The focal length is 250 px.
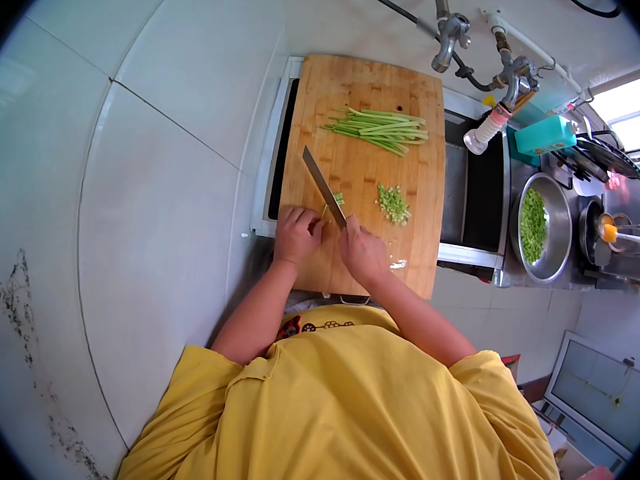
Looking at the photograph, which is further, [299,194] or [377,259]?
[299,194]

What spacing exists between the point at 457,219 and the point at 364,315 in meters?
0.53

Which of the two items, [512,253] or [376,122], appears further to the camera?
[512,253]

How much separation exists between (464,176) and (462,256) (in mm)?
337

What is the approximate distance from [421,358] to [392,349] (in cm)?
4.3

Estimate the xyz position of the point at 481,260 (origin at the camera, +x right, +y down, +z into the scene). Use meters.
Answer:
(0.421, 0.052, 0.541)

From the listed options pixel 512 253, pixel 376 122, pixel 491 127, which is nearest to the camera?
pixel 491 127

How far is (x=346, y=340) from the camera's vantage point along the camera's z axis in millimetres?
317

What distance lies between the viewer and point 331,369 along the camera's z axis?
262mm

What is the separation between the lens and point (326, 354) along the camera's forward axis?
29.2cm

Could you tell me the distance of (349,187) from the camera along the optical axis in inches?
19.72

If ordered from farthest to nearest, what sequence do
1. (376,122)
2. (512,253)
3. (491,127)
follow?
1. (512,253)
2. (376,122)
3. (491,127)

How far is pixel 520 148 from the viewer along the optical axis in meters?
0.51

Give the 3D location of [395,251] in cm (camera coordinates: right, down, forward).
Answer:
(16.2, 2.5, 51.4)

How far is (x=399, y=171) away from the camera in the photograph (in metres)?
0.50

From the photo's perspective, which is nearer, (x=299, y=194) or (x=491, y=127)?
(x=491, y=127)

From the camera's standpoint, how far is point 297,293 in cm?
60.0

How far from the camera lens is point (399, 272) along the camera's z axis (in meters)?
0.51

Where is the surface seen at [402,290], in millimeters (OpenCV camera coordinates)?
(129, 80, 364)

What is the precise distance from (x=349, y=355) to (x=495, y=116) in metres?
0.41

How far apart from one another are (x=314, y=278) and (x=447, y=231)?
49.6 cm

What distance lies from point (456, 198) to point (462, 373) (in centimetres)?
62.7

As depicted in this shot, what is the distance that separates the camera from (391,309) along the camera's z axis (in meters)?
0.36
